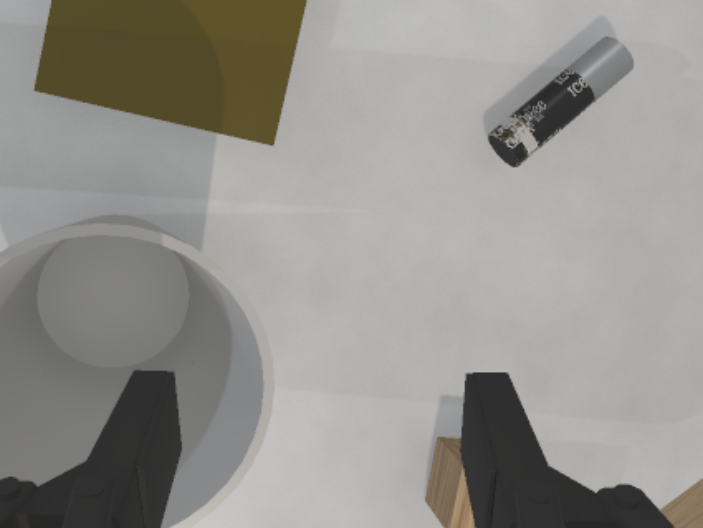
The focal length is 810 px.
<question>What distance is the battery at <561, 101> from the camera at, in inches?</question>
<answer>13.0</answer>
<question>what's the real distance the cup at <75, 353> to the battery at <561, 101>
Measure in inches.</question>
<answer>8.6</answer>
<question>which is nearer, the point at <47, 398> or the point at <516, 133></question>
<answer>point at <47, 398></answer>
<question>Quick one: depth of the cup at <75, 353>, in inches?</question>
<answer>12.4</answer>
